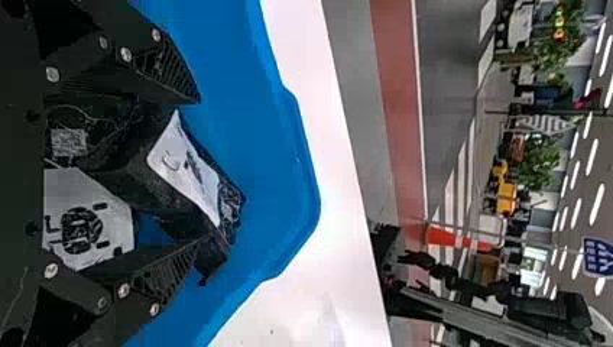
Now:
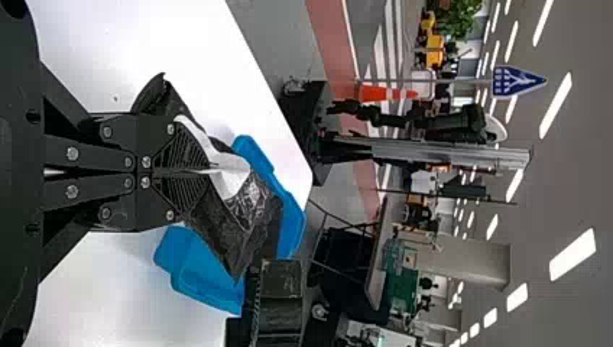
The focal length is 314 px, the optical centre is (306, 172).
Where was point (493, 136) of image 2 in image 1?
[601, 337]
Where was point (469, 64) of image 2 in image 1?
[543, 214]
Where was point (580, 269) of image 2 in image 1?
out of view
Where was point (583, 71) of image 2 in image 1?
out of view
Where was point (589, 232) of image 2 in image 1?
out of view
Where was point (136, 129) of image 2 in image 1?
moved
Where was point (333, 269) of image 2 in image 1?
out of view
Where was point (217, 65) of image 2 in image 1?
[347, 276]
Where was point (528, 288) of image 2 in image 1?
out of view
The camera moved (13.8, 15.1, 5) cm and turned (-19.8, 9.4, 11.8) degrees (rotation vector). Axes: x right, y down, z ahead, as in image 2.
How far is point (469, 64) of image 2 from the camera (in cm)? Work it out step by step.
Same point in image 1: (543, 214)
Lens distortion: small
Corrected for the turn = (543, 214) rotated by (19.8, -9.4, -11.8) degrees = (470, 64)
Parallax in x = 470 - 469 = 1 px, too small to triangulate
Depth ≈ 1061.6 cm
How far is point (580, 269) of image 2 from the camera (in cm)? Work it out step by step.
Same point in image 1: out of view, so can't triangulate
Depth ≈ 353.1 cm
